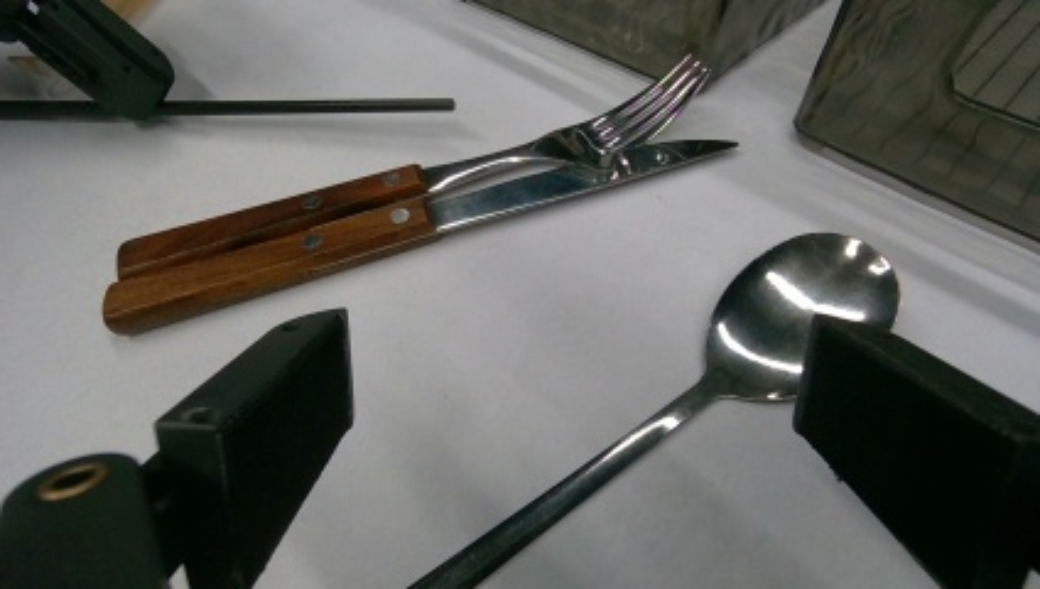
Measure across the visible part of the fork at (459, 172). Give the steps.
Physical size ≈ 17.7 cm
Edge pixels: (182, 264), (692, 95)
Apparent size = √((692 − 182)² + (264 − 95)²) = 537 px
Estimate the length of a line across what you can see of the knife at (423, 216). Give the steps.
Physical size ≈ 18.0 cm
Edge pixels: (104, 313), (665, 143)
Apparent size = √((665 − 104)² + (313 − 143)²) = 586 px
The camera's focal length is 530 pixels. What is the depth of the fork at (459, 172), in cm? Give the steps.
Distance from the camera = focal length × physical size / apparent size = 530 × 17.7 / 537 = 17.5 cm
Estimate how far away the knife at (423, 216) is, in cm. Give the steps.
Distance from the camera = focal length × physical size / apparent size = 530 × 18.0 / 586 = 16.3 cm
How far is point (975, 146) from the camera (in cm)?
14.9
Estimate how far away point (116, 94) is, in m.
0.202
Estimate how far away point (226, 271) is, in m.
0.155
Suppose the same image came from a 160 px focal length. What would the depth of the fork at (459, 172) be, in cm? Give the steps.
Distance from the camera = focal length × physical size / apparent size = 160 × 17.7 / 537 = 5.3 cm
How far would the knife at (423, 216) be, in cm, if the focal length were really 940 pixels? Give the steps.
Distance from the camera = focal length × physical size / apparent size = 940 × 18.0 / 586 = 28.9 cm
